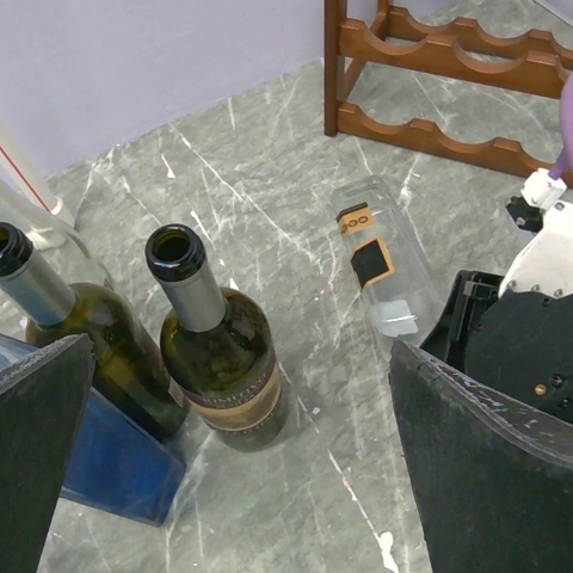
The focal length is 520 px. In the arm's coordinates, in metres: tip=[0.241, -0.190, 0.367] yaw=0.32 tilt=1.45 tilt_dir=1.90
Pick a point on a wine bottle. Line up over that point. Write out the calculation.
Wine bottle: at (219, 352)
Spot straight below the gripper: (287, 524)
Gap right in the picture ≈ -0.034 m
Gap up in the picture ≈ 0.072 m
Picture right, in the arm's axes = (cos(yaw), sin(yaw)) = (cos(0.32), sin(0.32)) = (0.949, 0.315)
Picture up, in the arm's axes = (-sin(yaw), cos(yaw)) = (-0.315, 0.949)
Move = gap right * picture right + gap up * picture up = -0.034 * (0.949, 0.315) + 0.072 * (-0.315, 0.949) = (-0.055, 0.058) m
New position = tip + move = (0.241, -0.190) + (-0.055, 0.058) = (0.186, -0.132) m
Length of the move = sqrt((-0.055)^2 + 0.058^2) = 0.080 m
Lined up before the move (within 0.02 m)? 0.080 >= 0.02, so no
